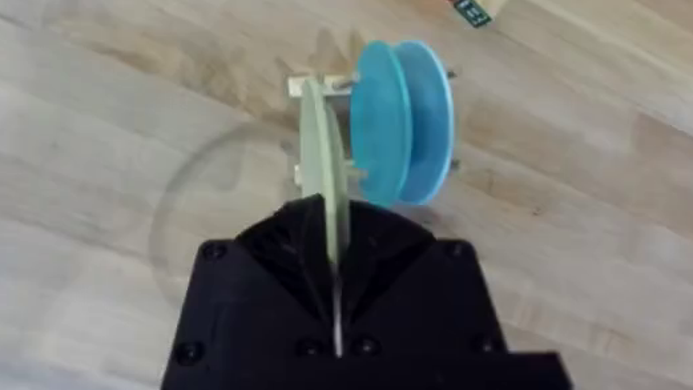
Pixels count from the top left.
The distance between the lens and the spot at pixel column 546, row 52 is 17.1 in.
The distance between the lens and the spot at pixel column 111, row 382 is 14.9 in.
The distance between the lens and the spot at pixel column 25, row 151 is 13.7 in.
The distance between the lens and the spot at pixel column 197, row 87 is 14.6 in.
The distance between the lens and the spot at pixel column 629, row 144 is 18.3 in.
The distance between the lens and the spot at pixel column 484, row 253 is 17.4 in.
